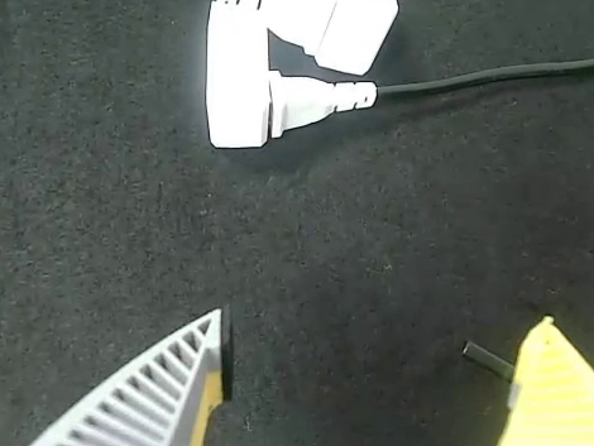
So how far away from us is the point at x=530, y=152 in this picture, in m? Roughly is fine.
0.22 m.
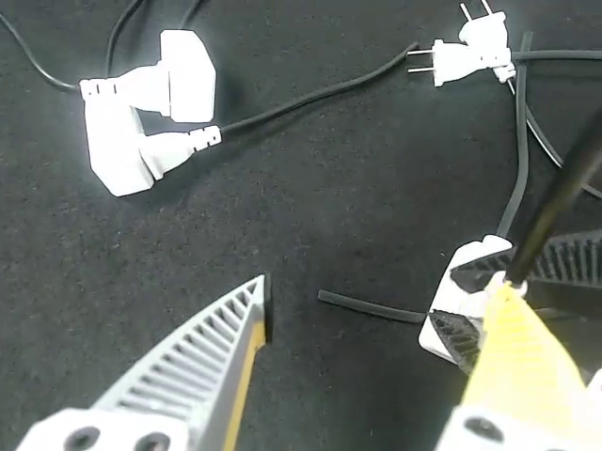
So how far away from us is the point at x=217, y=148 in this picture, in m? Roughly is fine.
0.23 m.
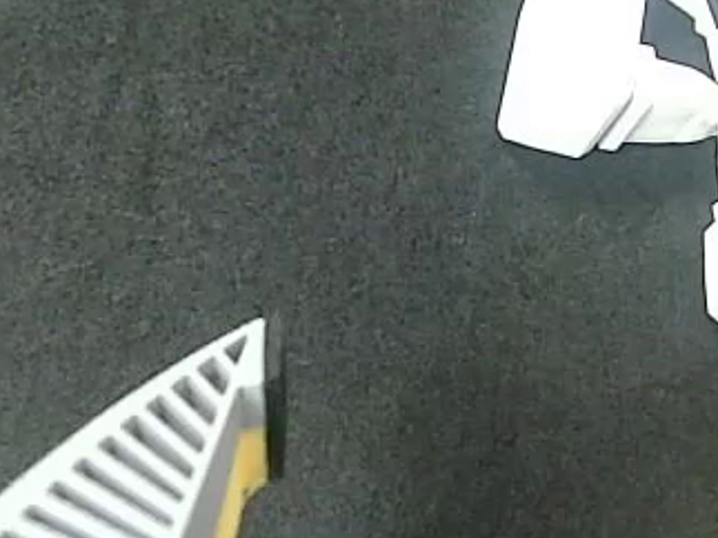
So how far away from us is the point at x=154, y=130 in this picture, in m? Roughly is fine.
0.21 m.
